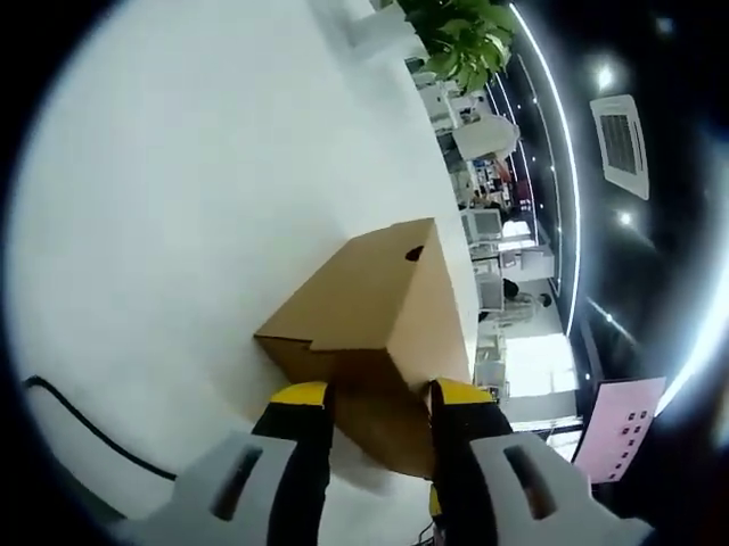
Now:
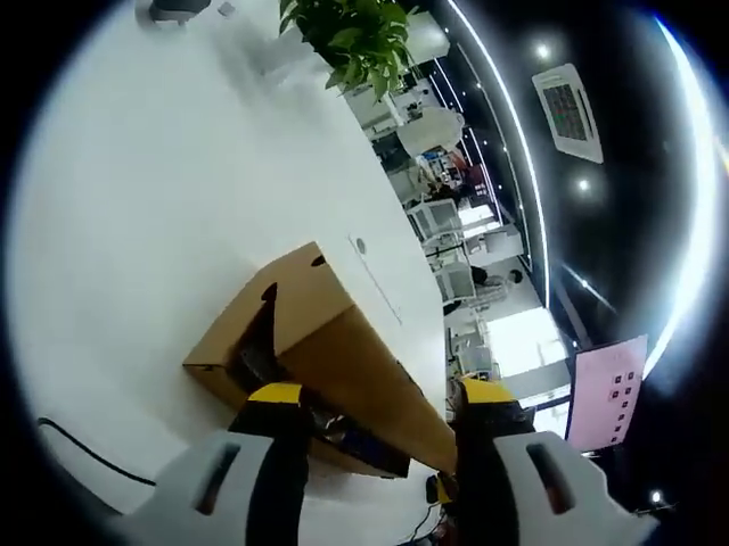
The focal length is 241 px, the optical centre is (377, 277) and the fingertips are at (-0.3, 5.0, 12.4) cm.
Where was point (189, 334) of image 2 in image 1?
[269, 298]
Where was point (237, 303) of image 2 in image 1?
[323, 272]
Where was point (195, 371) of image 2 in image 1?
[265, 342]
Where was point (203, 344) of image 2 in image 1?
[279, 314]
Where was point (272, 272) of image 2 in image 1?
[368, 244]
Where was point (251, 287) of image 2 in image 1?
[340, 257]
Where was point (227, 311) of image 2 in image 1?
[312, 279]
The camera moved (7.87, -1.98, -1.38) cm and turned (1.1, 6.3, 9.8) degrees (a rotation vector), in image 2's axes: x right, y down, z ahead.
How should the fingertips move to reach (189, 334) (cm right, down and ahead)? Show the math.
Same point in image 1: (269, 298)
Lens distortion: too large to triangulate
Depth by eye ≈ 16.0 cm
Right of the camera ≈ -16.6 cm
Down from the camera ≈ 5.1 cm
From the fingertips = (right, down, depth) − fingertips = (-16.6, 5.1, 16.0) − (-0.3, 5.0, 12.4) = (-16.3, 0.1, 3.6) cm
If I closed now, would that point be between the fingertips? no
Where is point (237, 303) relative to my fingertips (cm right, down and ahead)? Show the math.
Same point in image 1: (323, 272)
Lens distortion: too large to triangulate
Depth by eye ≈ 19.8 cm
Right of the camera ≈ -13.2 cm
Down from the camera ≈ 2.4 cm
From the fingertips = (right, down, depth) − fingertips = (-13.2, 2.4, 19.8) − (-0.3, 5.0, 12.4) = (-12.9, -2.6, 7.4) cm
If I closed now, would that point be between the fingertips? no
